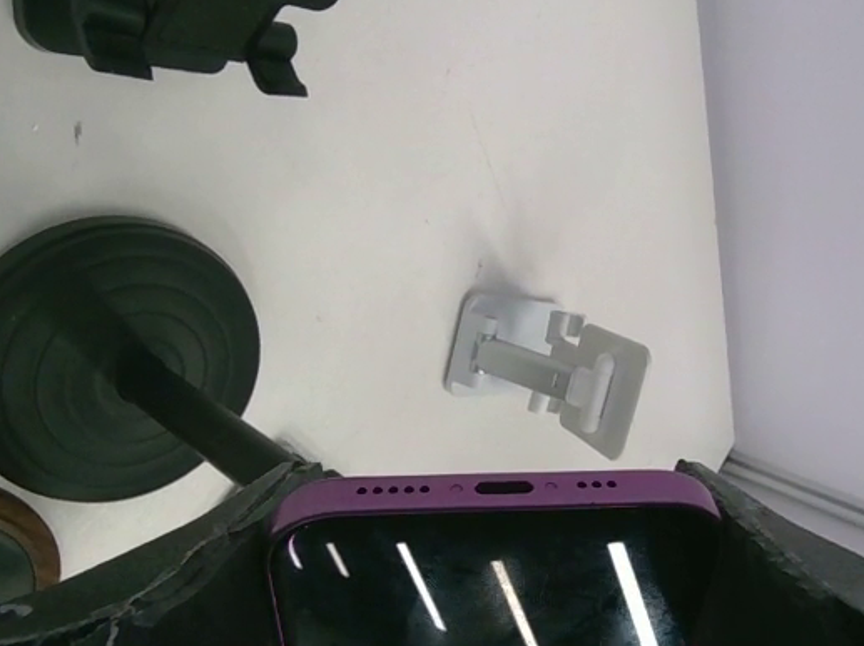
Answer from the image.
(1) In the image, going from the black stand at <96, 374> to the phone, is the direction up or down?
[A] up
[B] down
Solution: B
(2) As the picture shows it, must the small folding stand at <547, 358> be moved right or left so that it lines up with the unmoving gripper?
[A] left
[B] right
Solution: A
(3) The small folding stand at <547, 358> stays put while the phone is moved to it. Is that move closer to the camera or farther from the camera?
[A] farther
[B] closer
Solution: A
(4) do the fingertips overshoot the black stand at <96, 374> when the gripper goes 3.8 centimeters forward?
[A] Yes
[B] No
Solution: B
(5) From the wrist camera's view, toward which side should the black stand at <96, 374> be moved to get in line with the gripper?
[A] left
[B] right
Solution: B
